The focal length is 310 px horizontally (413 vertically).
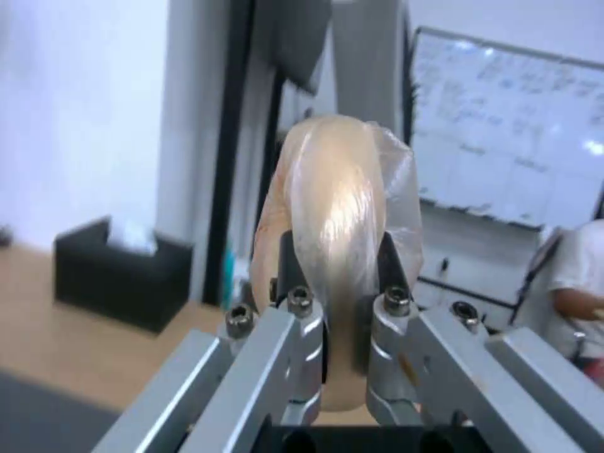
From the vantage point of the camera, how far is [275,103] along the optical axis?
4.120 feet

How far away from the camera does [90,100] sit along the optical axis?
0.618 meters

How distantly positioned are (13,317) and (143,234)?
8.51 inches

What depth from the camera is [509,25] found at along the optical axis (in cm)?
237.5

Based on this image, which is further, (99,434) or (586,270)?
(586,270)

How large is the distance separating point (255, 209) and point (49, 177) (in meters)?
0.849

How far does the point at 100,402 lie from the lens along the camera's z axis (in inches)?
16.19

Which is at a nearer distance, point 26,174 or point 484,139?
point 26,174

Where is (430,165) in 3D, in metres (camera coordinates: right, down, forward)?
(1.057, -0.377, 2.580)

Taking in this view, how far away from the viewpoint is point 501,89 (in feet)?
7.950

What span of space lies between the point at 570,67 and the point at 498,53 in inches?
21.41

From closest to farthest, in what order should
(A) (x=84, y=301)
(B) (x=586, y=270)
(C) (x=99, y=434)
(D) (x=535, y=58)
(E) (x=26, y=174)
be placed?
1. (C) (x=99, y=434)
2. (A) (x=84, y=301)
3. (E) (x=26, y=174)
4. (B) (x=586, y=270)
5. (D) (x=535, y=58)

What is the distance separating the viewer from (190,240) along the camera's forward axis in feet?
2.801

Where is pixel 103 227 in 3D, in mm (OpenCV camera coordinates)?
(-405, 4, 612)

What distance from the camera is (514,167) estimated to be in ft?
8.287

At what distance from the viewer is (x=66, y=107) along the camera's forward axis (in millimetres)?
625

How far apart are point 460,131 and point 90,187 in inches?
102.44

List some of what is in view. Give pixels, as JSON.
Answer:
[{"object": "small tied beige pouch", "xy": [336, 207]}]
